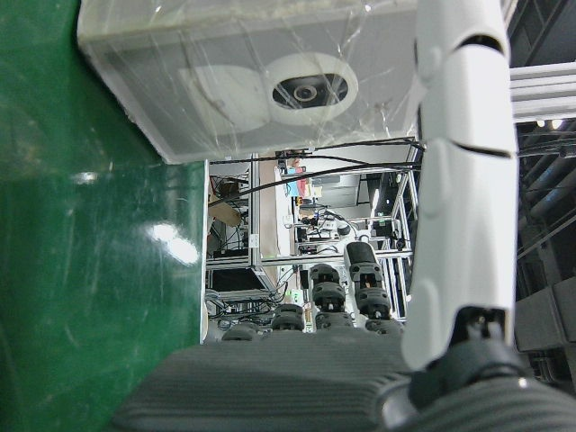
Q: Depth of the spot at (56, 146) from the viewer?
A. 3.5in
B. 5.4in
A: B
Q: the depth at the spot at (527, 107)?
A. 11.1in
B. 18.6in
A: B
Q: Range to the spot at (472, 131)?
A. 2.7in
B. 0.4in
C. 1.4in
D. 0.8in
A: A
